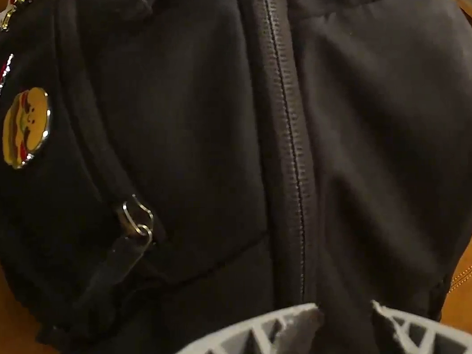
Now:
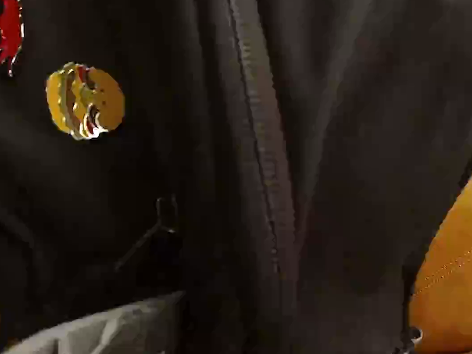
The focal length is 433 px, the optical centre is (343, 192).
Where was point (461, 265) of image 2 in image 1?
out of view
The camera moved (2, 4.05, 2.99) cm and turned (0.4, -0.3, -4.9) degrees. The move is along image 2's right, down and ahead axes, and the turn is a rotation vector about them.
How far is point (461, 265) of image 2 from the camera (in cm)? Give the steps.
In image 1: out of view, so can't triangulate
Estimated depth ~ 67.7 cm
